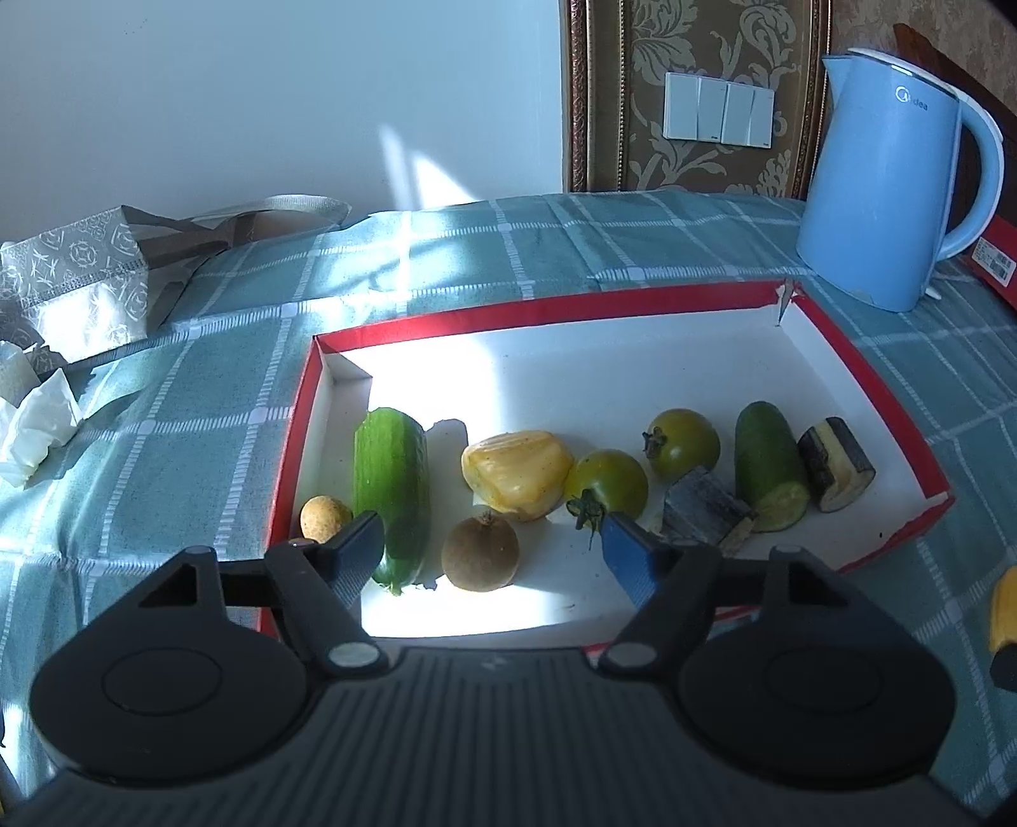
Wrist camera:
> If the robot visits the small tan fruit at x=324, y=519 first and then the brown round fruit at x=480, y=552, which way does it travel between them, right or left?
right
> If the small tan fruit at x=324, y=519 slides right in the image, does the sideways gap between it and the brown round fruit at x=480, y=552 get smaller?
yes
